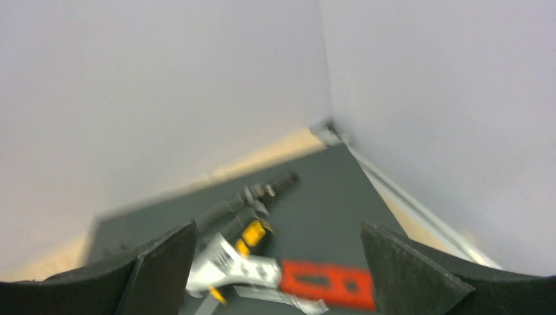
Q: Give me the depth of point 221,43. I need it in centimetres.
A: 46.1
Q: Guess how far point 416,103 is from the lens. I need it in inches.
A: 15.2
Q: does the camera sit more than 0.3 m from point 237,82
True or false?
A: true
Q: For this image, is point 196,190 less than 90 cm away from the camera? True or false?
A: true
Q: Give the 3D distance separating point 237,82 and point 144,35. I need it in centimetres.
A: 15.9
